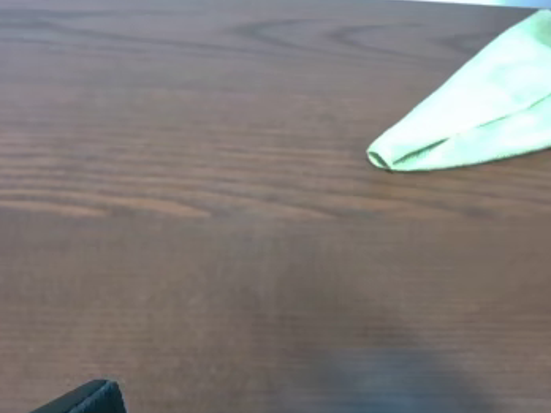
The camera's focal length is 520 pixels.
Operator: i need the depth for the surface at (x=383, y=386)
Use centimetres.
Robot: The surface at (x=383, y=386) sits about 24 centimetres away.
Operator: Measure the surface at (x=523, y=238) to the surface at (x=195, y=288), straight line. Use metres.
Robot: My estimate is 0.20 metres.
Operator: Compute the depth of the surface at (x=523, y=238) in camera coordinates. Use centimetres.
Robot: I'd estimate 31 centimetres.
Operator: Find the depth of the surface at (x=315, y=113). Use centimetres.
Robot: 41 centimetres.
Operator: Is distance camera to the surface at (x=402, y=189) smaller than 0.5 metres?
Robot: yes
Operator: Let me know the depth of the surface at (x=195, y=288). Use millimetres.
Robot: I'd estimate 285 millimetres.
